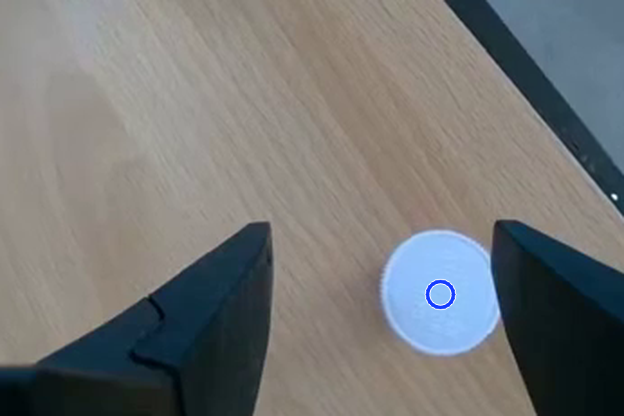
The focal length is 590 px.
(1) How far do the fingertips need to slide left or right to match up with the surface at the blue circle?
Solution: 12 millimetres to the right, more or less.
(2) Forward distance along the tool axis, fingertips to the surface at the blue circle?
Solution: 11 millimetres along the approach axis.
